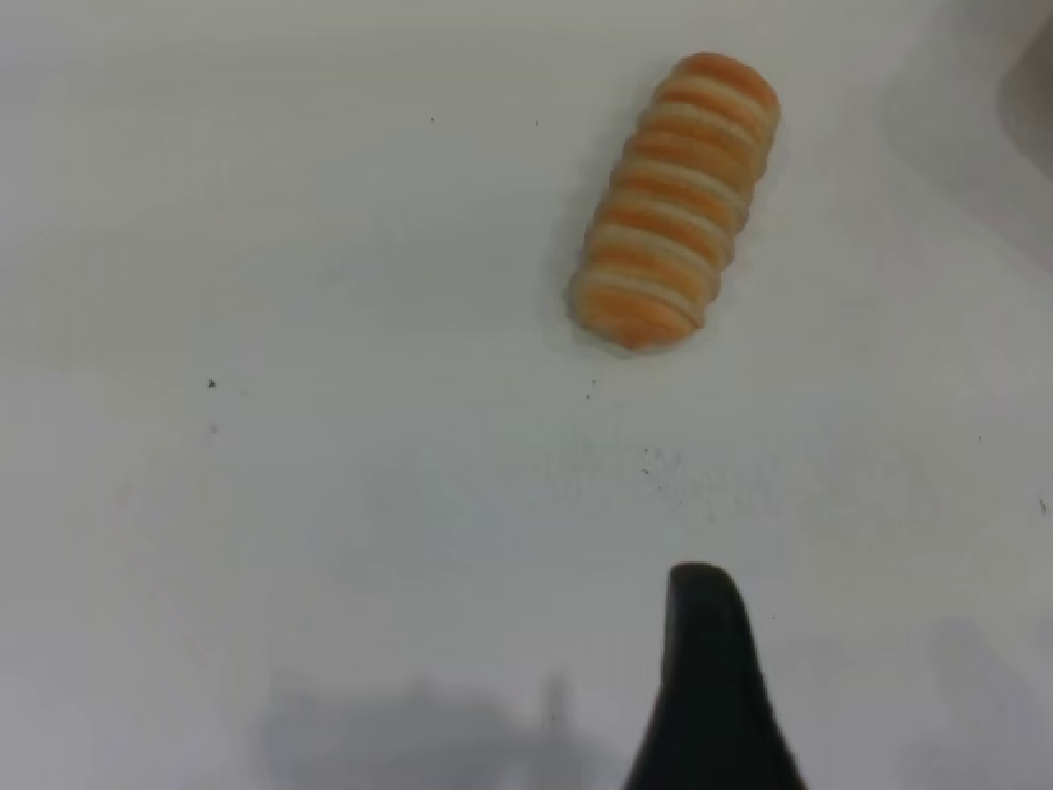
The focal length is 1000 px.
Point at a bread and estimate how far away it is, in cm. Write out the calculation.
Pixel: (660, 246)
Opposite edges: (619, 343), (736, 61)
Span in the image = √((736 - 619)² + (343 - 61)²) = 305 px
Actual span ≈ 14.7 cm
Distance from the camera = focal length · actual span / span in the image = 1000 · 14.7 / 305 = 48.2 cm
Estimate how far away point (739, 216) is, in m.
0.461
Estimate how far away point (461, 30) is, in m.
0.509
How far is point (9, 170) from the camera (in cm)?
46.7
